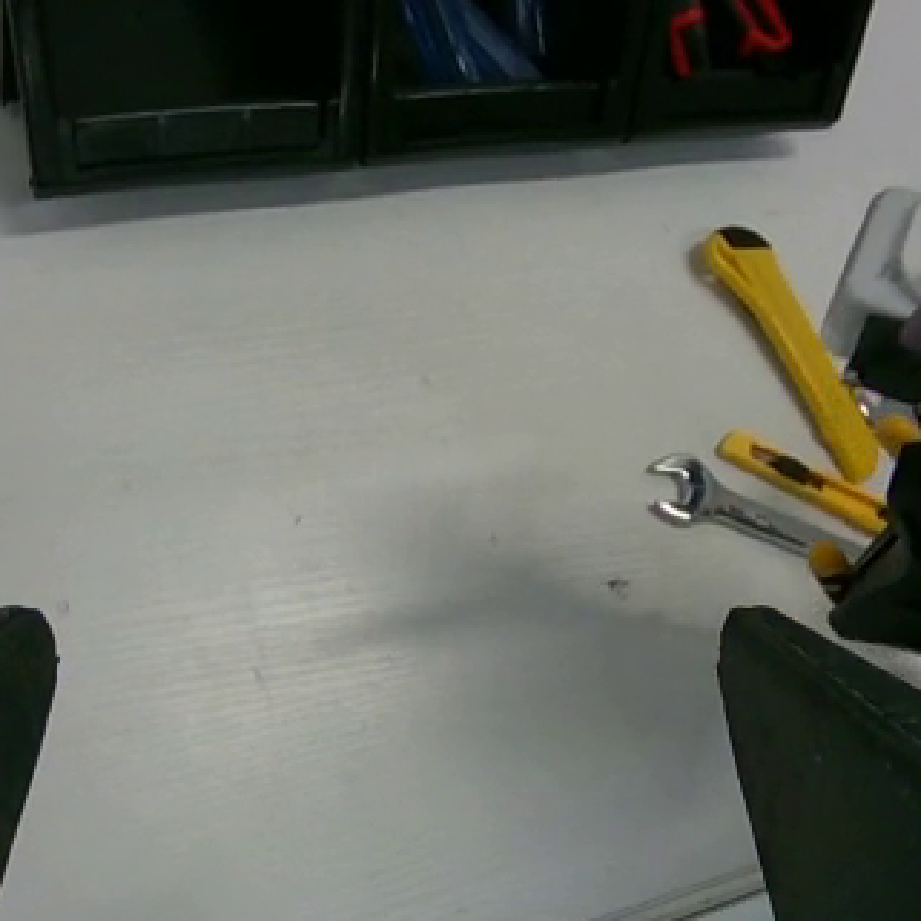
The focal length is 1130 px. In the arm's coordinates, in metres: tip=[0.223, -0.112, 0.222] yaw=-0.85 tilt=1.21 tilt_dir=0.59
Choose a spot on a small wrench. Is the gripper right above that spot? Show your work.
Small wrench: pixel (701, 500)
Where the gripper would land: (175, 764)
Gap right in the picture ≈ 0.205 m
Gap up in the picture ≈ 0.110 m
Picture right, in the arm's axes = (cos(yaw), sin(yaw)) = (cos(-0.85), sin(-0.85)) = (0.660, -0.751)
Picture up, in the arm's axes = (-sin(yaw), cos(yaw)) = (0.751, 0.660)
Move = gap right × picture right + gap up × picture up = 0.205 × (0.660, -0.751) + 0.110 × (0.751, 0.660) = (0.218, -0.081) m
Goal = tip + move = (0.223, -0.112) + (0.218, -0.081) = (0.441, -0.193) m
Length of the move = √(0.218² + (-0.081)²) = 0.233 m
Lined up (within 0.02 m)? 0.233 ≥ 0.02, so no
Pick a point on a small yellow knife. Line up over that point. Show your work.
Small yellow knife: pixel (741, 256)
Where the gripper would land: (175, 764)
Gap right in the picture ≈ 0.227 m
Gap up in the picture ≈ 0.220 m
Picture right, in the arm's axes = (cos(yaw), sin(yaw)) = (cos(-0.85), sin(-0.85)) = (0.660, -0.751)
Picture up, in the arm's axes = (-sin(yaw), cos(yaw)) = (0.751, 0.660)
Move = gap right × picture right + gap up × picture up = 0.227 × (0.660, -0.751) + 0.220 × (0.751, 0.660) = (0.315, -0.025) m
Goal = tip + move = (0.223, -0.112) + (0.315, -0.025) = (0.538, -0.137) m
Length of the move = √(0.315² + (-0.025)²) = 0.316 m
Already lined up (within 0.02 m)? 0.316 ≥ 0.02, so no
